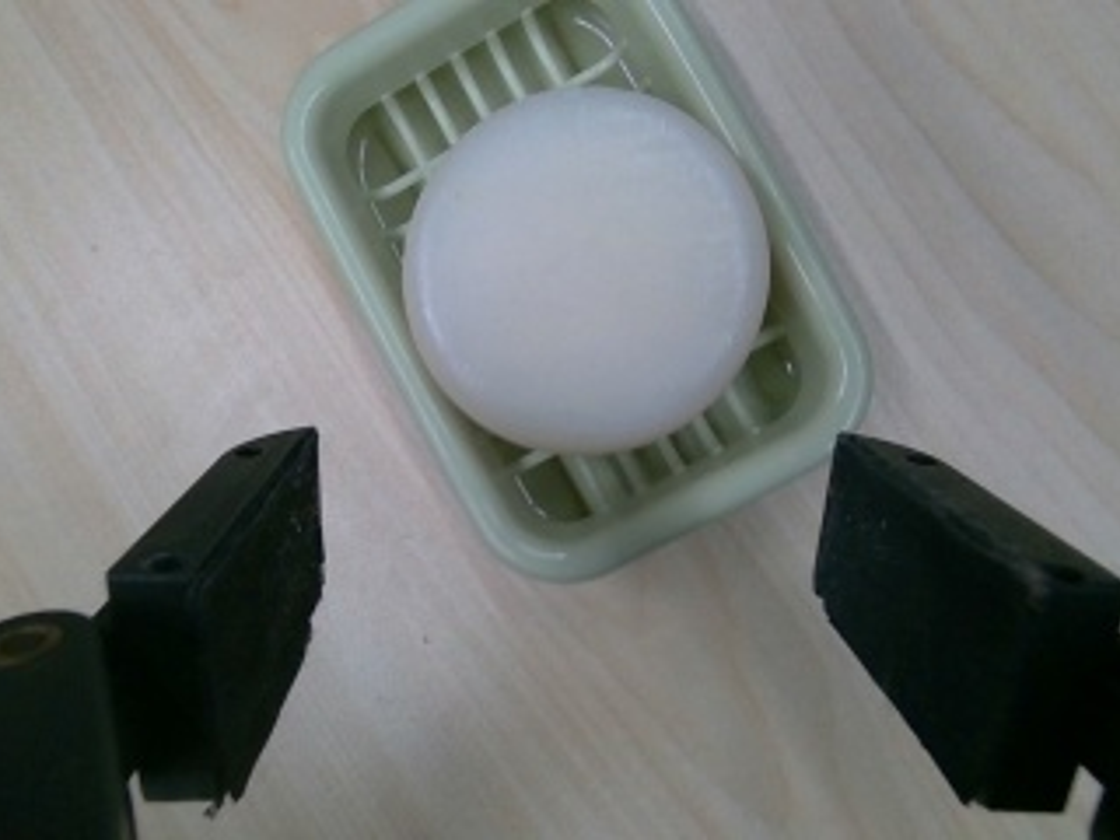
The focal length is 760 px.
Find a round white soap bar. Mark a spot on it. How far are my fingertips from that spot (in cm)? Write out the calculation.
Where the fingertips would meet: pixel (555, 463), depth ≈ 11.2 cm
Round white soap bar: pixel (589, 267), depth ≈ 12.9 cm
Ahead = object depth - fingertip depth = 12.9 - 11.2 = 1.7 cm
Right of the fingertips ≈ 0.7 cm
Down from the fingertips ≈ -3.2 cm
Straight-line distance = sqrt(ahead^2 + right^2 + down^2) = sqrt(1.7^2 + 0.7^2 + (-3.2)^2) = 3.7 cm
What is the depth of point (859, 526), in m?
0.092
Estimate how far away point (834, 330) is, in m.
0.139
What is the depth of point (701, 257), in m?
0.127
